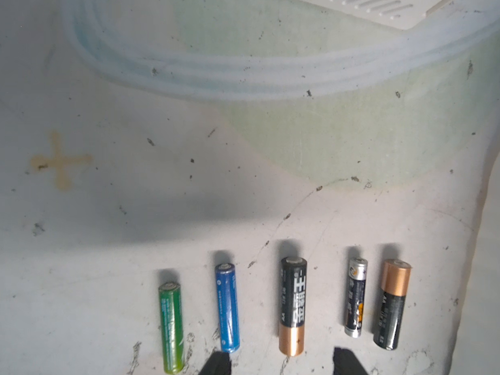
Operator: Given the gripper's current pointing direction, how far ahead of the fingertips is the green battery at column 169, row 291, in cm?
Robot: 3.6 centimetres
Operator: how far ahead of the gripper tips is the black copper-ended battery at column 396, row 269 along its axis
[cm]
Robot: 5.8 centimetres
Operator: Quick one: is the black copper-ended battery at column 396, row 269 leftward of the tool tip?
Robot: no
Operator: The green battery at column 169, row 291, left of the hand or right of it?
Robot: left
